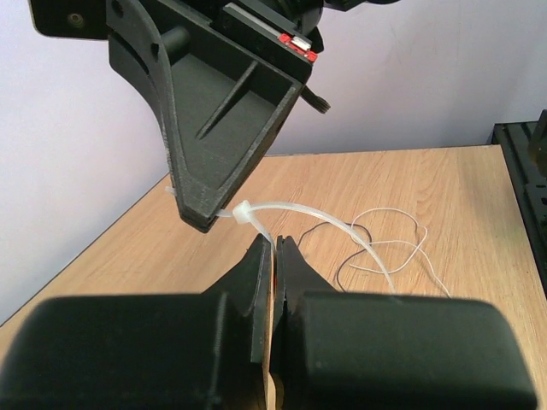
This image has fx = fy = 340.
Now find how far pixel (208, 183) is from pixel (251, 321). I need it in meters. approximately 0.091 m
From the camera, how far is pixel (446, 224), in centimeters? approximately 45.4 cm
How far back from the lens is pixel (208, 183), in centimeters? approximately 12.9 cm
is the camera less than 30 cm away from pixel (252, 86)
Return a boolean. true
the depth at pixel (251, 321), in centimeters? approximately 4.4 cm
